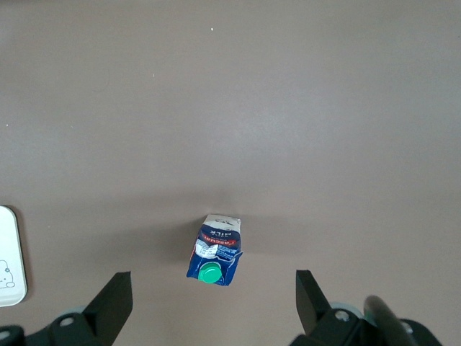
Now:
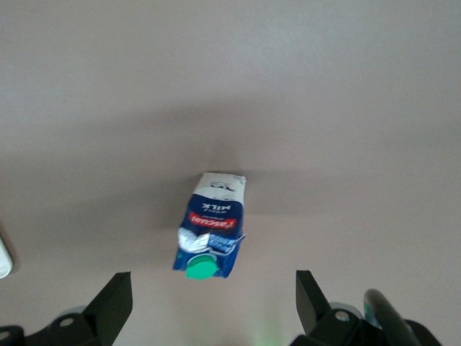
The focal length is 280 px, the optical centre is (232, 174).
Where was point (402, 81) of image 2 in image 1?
[355, 154]
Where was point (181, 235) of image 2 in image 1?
[198, 244]
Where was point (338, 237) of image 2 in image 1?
[315, 276]
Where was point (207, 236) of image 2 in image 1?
[216, 246]
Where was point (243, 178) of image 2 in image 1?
[239, 220]
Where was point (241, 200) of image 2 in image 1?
[239, 231]
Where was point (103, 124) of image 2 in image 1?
[133, 172]
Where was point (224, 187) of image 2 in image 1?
[225, 222]
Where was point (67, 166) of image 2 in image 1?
[97, 203]
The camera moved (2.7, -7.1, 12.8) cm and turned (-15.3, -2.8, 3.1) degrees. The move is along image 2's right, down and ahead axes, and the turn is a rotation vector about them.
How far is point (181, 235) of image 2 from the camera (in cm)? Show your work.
Match in image 1: (198, 244)
Lens distortion: small
Without the rotation = (198, 244) rotated by (15.3, 2.8, -3.1) degrees = (214, 169)
Shift in y = 169 - 235 = -66 px
Pixels from centre = 169 - 174 = -5 px
Depth = (focal length · move down - pixels from centre · move ahead) / shift = (280 · (-7.1) - (-5) · 12.8) / (-66) = (-1988 - (-64)) / (-66) = -1924 / (-66) = 29.2 cm
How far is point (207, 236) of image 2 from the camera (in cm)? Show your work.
Match in image 1: (216, 246)
Lens distortion: small
Without the rotation = (216, 246) rotated by (15.3, 2.8, -3.1) degrees = (232, 170)
Shift in y = 170 - 236 = -66 px
Pixels from centre = 170 - 174 = -4 px
Depth = (focal length · move down - pixels from centre · move ahead) / shift = (280 · (-7.1) - (-4) · 12.8) / (-66) = (-1988 - (-51.2)) / (-66) = -1936.8 / (-66) = 29.3 cm
